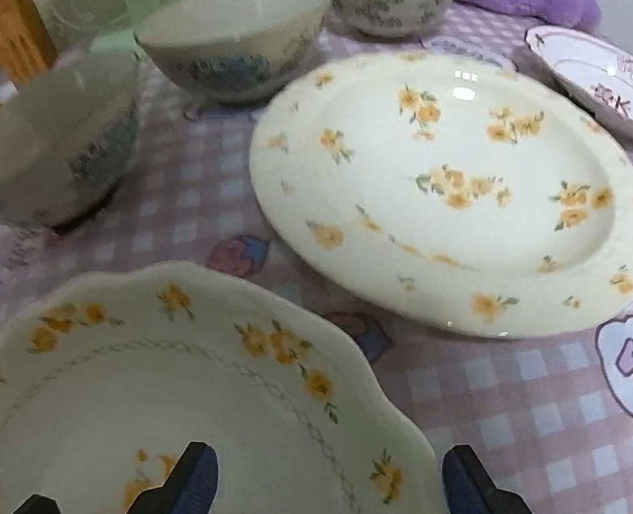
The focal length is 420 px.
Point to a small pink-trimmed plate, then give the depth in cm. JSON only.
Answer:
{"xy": [611, 83], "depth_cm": 29.5}

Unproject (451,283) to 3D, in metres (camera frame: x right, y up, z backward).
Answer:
(0.047, -0.008, -0.139)

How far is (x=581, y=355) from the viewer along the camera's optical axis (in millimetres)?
152

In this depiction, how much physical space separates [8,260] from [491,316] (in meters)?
0.268

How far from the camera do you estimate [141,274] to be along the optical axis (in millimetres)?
147

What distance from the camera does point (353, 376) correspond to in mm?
112

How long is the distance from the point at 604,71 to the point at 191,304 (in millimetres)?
413

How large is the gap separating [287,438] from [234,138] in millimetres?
187

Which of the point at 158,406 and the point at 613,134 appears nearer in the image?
the point at 158,406

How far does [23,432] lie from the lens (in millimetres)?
134

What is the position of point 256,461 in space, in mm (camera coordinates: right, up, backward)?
(-21, -68, -127)

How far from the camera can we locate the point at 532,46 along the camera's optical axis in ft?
0.887

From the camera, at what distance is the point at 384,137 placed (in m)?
0.227

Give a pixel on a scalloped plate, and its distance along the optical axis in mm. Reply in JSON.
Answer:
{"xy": [171, 442], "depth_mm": 134}

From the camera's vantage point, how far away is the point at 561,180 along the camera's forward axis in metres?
0.200

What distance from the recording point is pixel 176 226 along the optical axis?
209 millimetres

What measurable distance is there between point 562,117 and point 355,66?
4.99 inches

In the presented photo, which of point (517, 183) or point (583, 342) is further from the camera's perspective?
point (517, 183)

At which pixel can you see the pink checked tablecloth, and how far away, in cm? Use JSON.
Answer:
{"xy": [534, 395], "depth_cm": 14.4}

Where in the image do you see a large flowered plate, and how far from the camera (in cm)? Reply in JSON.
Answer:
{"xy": [454, 186], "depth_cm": 20.6}

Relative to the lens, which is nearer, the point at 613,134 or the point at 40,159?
the point at 40,159
